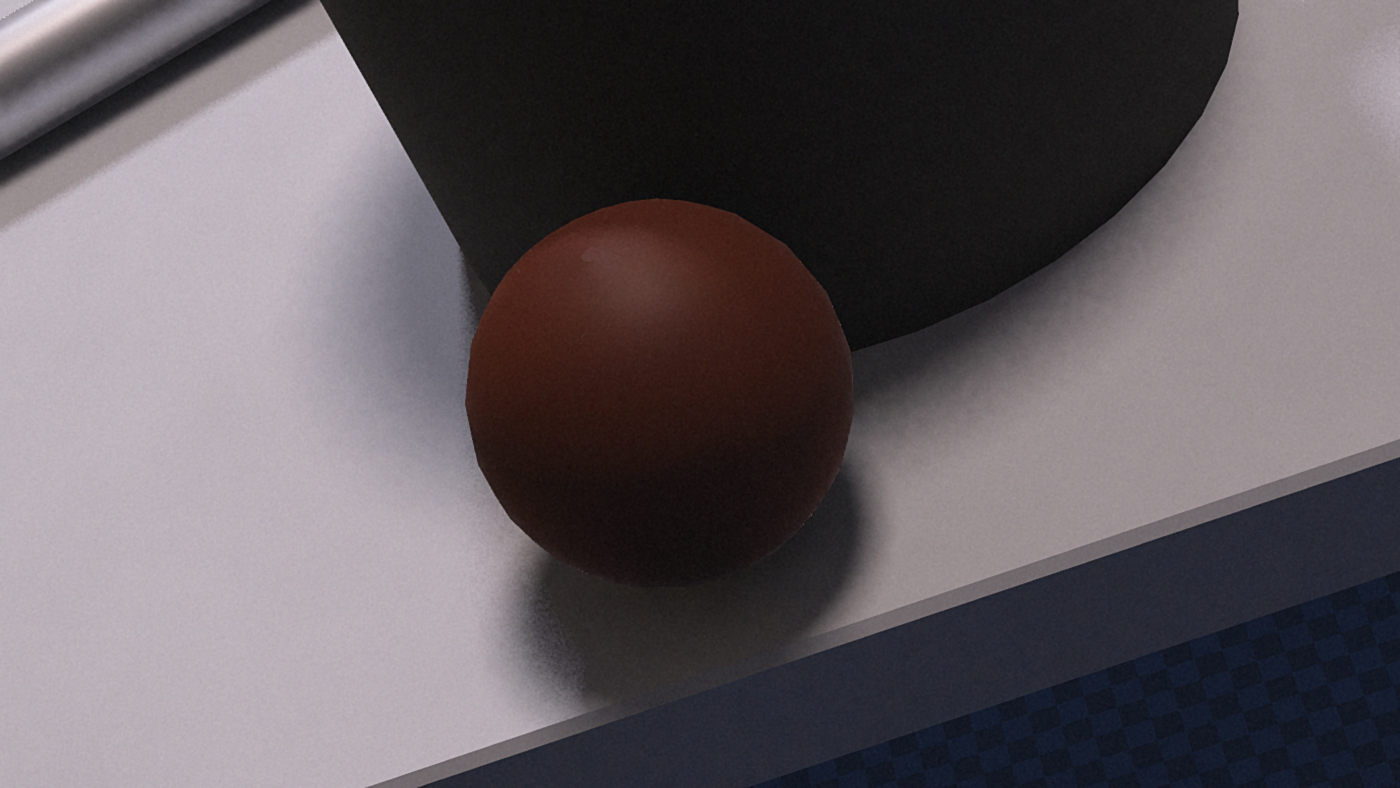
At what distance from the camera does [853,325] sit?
648 mm

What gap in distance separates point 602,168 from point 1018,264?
8.0cm

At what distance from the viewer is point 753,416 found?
1.906 ft

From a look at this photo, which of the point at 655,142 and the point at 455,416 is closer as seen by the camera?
the point at 655,142

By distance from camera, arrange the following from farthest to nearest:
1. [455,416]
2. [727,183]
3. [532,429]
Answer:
1. [455,416]
2. [727,183]
3. [532,429]

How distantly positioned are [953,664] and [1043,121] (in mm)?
99

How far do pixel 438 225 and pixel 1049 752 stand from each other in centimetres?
101.3

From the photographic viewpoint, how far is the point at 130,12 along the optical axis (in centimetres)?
78.3

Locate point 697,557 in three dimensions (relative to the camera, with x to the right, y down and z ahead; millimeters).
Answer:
(0, 27, 592)

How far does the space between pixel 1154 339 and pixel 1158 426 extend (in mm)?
22

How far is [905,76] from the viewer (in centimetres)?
61.3

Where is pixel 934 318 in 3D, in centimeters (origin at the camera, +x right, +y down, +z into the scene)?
(4.3, -1.4, 64.9)

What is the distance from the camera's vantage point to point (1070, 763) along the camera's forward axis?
1682mm

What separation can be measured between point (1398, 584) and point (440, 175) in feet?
3.619

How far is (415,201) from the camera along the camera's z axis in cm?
73.2

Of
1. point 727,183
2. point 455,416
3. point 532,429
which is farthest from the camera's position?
point 455,416

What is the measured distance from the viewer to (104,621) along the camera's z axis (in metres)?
0.671

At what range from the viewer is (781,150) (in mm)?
619

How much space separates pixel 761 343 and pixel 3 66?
263 millimetres

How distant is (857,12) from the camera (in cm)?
60.2

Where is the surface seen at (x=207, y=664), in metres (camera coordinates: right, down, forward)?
(-0.090, 0.050, 0.652)
